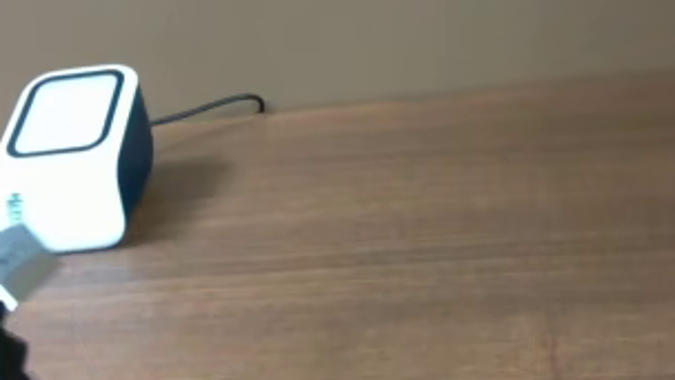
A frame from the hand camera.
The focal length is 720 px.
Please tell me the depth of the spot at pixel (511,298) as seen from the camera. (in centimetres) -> Depth: 38.1 centimetres.
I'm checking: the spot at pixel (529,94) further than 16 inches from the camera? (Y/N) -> Y
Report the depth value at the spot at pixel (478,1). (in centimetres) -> I'd estimate 57.5 centimetres.
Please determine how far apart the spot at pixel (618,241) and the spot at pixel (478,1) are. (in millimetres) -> Around 250 millimetres.
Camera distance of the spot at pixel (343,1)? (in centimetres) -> Approximately 58.1 centimetres.
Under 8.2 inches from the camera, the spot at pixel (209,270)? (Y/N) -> N
